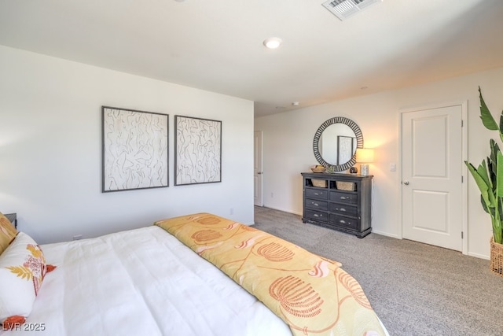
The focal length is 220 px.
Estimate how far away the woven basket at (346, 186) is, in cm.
387.3
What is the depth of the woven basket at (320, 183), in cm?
425.4
